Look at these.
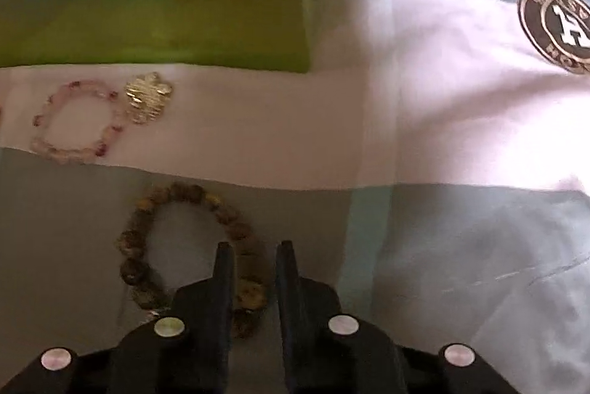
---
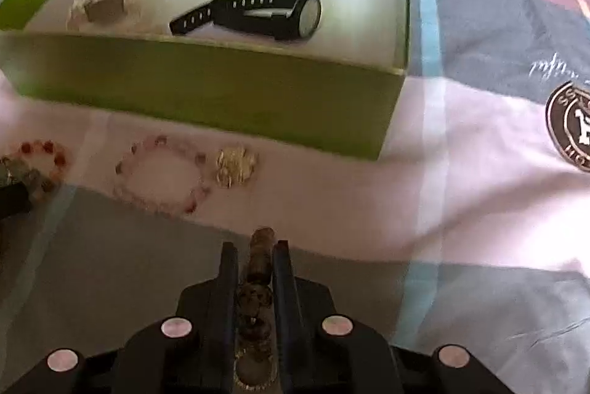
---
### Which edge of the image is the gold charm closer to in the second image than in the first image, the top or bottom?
bottom

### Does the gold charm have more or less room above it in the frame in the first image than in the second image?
less

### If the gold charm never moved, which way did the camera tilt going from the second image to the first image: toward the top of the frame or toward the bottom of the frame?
toward the bottom of the frame

